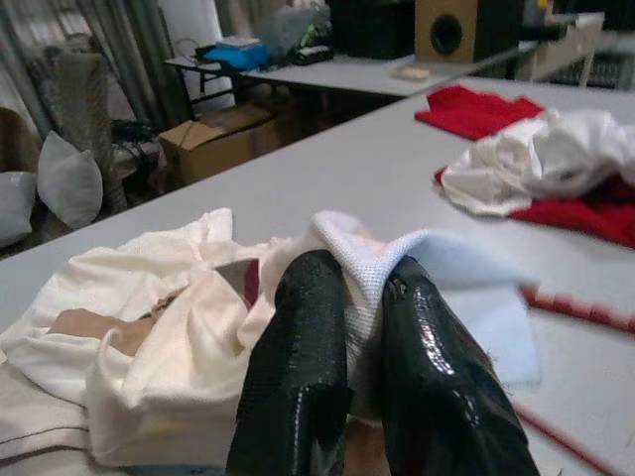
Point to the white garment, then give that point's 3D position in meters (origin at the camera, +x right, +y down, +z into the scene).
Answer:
[368, 268], at (0.009, 0.006, 0.077)

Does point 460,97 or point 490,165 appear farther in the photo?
point 460,97

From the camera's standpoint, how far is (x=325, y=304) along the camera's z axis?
0.219ft

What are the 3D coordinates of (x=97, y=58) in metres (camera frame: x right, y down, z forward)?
(-0.644, -0.523, 1.158)

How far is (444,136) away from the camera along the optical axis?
0.759m

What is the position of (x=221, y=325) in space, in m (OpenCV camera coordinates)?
(-0.063, 0.055, 0.257)

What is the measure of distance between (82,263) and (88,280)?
2.4cm

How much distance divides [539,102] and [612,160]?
1.515 feet

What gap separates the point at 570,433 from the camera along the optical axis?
0.286 metres

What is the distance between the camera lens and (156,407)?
204mm

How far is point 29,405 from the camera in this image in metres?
0.217

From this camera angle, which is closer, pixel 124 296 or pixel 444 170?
pixel 124 296

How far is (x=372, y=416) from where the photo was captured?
0.074 m

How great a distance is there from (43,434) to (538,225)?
1.669 ft

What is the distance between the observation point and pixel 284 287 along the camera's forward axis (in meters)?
0.075

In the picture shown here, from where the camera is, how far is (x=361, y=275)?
77 mm

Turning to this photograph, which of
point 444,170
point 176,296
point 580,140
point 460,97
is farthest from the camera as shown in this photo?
point 460,97
